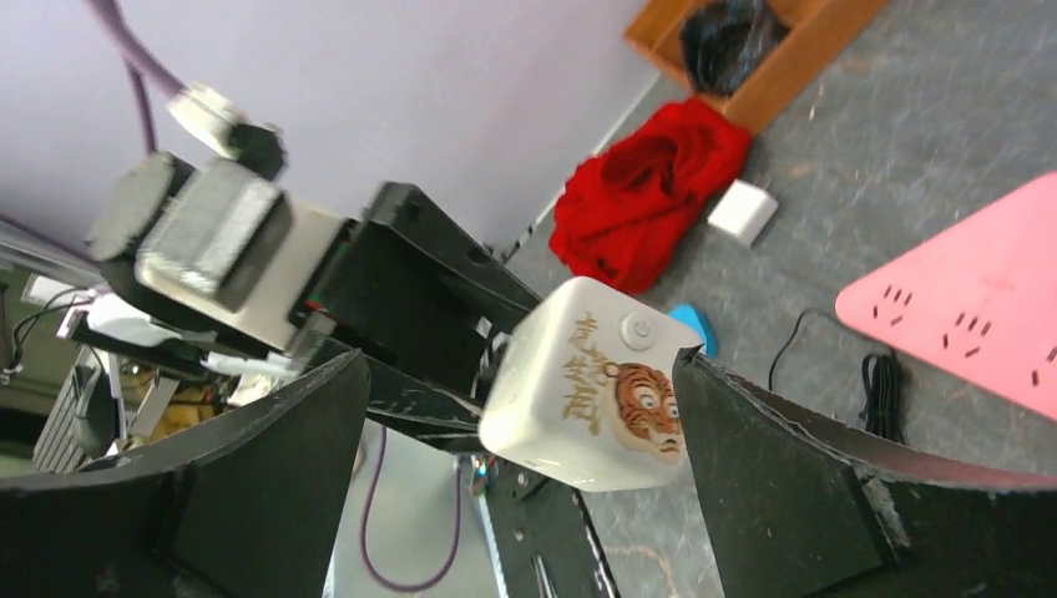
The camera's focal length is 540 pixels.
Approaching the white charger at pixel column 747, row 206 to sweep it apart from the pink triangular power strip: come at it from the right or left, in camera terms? right
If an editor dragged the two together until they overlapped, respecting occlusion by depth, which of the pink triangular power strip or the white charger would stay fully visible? the pink triangular power strip
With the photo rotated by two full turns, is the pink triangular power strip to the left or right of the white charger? right
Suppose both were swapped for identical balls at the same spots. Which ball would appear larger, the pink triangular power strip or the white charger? the pink triangular power strip
